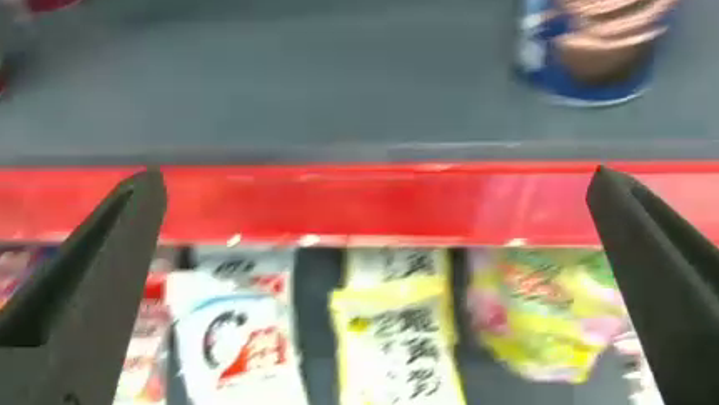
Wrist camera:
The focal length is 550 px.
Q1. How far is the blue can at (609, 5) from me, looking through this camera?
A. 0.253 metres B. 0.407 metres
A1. A

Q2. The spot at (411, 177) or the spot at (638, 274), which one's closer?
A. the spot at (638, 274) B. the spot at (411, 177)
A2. A

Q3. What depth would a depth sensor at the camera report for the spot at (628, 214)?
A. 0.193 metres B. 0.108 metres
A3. B

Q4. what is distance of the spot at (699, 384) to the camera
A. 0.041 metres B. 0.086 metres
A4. B

